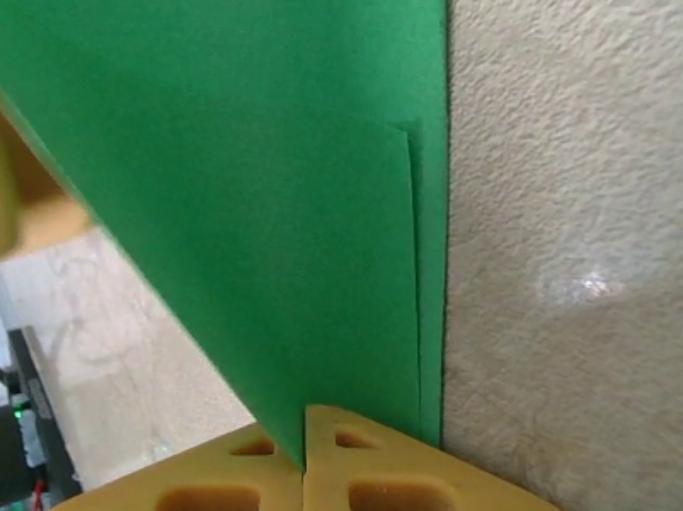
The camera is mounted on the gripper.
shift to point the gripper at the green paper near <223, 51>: left 9mm, up 54mm
